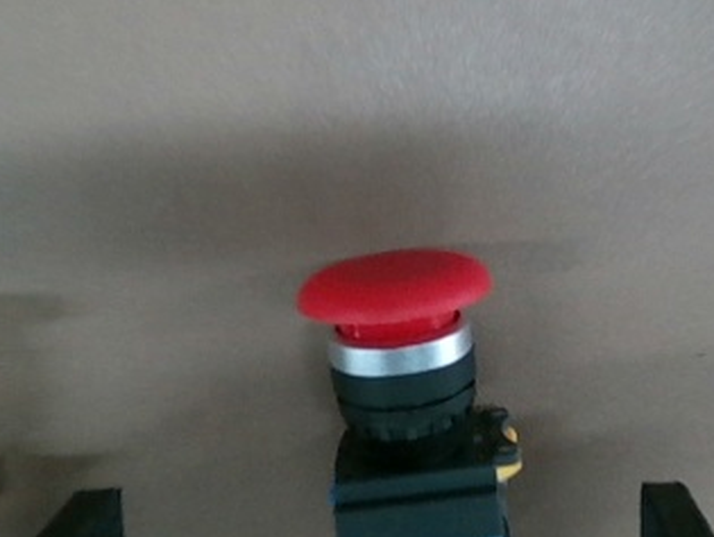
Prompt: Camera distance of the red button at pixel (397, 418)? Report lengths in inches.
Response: I'd say 6.9 inches.

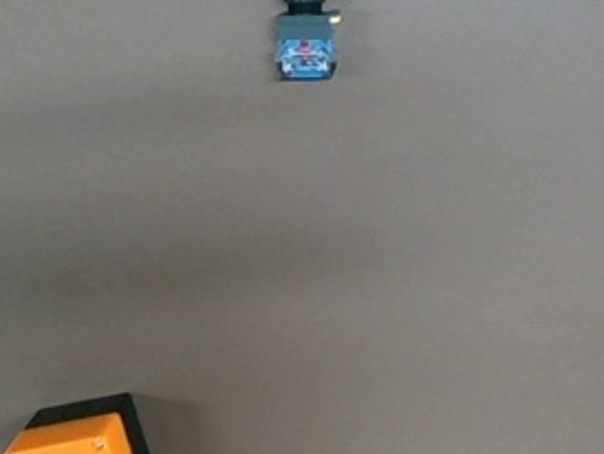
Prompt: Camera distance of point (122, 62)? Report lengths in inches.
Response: I'd say 22.2 inches.

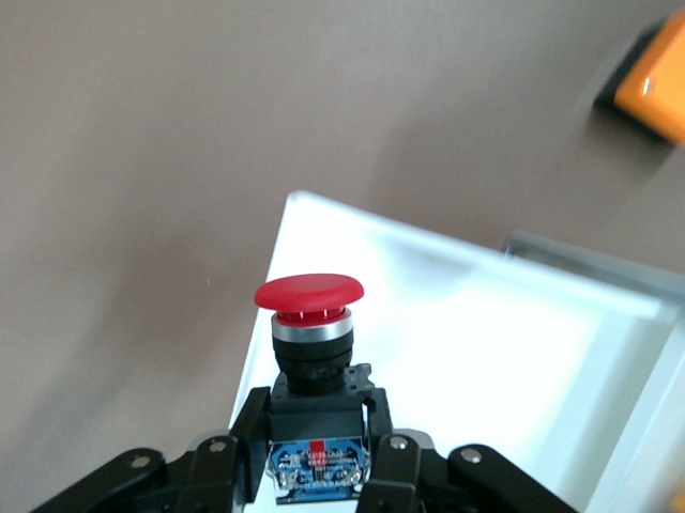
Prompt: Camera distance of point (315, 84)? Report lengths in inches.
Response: I'd say 14.8 inches.

